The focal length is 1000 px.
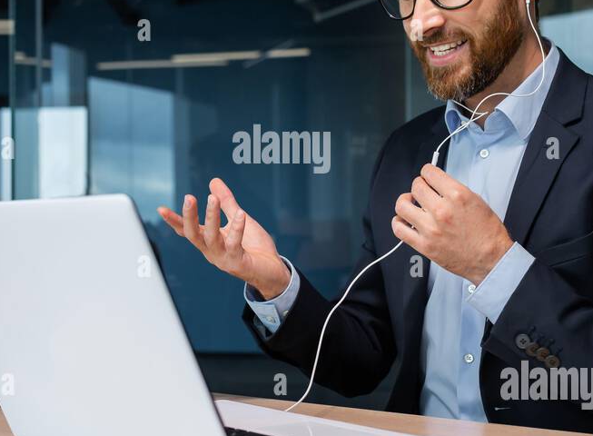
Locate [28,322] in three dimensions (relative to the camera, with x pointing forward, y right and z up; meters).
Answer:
(1.01, -0.27, -0.11)

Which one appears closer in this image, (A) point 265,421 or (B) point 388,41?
(A) point 265,421

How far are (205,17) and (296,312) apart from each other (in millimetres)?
2531

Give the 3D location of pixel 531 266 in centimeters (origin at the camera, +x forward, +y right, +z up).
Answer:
(135, 32, -6)

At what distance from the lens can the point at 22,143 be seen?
381 centimetres

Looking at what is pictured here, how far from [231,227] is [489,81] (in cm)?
58

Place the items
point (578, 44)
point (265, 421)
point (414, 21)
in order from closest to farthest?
point (265, 421) < point (414, 21) < point (578, 44)

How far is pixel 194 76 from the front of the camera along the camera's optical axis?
13.0 feet

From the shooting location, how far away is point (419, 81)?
3829 millimetres

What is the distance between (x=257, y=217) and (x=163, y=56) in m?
0.74

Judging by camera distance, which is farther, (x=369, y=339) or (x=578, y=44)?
(x=578, y=44)

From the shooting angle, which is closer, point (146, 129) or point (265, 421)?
point (265, 421)

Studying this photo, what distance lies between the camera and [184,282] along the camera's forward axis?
3961 millimetres

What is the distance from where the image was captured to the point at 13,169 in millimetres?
3770

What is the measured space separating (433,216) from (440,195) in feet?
0.10

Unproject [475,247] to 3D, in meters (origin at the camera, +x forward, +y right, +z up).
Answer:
(1.34, 0.24, -0.04)

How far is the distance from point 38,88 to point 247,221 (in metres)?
2.51

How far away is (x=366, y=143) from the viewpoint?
3.91 m

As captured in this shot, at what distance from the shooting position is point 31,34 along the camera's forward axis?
384cm

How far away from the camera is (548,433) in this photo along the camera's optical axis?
1252mm

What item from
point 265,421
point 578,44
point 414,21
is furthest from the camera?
point 578,44

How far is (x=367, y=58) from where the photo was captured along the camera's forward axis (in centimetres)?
389

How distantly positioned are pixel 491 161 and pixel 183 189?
2.29 metres
